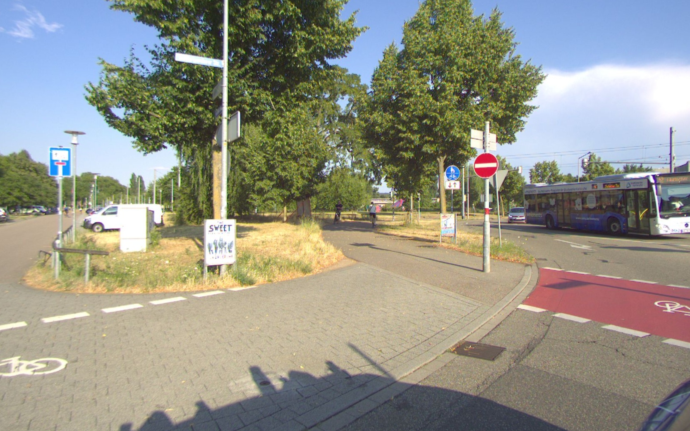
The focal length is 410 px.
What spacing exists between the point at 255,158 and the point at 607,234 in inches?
832

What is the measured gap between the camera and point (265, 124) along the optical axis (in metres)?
12.5

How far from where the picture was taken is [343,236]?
19365 millimetres

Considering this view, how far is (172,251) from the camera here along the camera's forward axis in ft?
41.7

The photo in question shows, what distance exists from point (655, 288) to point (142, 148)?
12.0 metres

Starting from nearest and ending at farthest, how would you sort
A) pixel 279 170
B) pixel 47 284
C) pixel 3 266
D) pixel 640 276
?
pixel 47 284
pixel 640 276
pixel 3 266
pixel 279 170

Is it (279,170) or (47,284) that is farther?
(279,170)

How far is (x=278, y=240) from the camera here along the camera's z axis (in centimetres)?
1611

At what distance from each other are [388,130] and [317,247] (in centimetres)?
728

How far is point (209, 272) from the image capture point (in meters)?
8.51

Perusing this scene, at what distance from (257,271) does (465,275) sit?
15.2 feet

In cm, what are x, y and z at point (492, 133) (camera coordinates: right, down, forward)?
(615, -332, 1722)

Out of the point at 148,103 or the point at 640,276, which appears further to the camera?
the point at 148,103

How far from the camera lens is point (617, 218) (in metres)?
20.7

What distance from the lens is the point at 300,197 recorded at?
29562 millimetres

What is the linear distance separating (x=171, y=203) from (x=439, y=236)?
83.1 ft

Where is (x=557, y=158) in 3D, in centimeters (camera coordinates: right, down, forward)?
(3455, -903, 6718)

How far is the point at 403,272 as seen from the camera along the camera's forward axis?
373 inches

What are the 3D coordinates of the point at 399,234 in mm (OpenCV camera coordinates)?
(2783, 935, 20968)

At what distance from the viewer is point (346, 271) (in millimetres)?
9388

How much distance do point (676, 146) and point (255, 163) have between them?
39642 millimetres

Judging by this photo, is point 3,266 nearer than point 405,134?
Yes

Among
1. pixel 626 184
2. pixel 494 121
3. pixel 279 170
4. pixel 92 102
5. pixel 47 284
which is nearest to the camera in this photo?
pixel 47 284
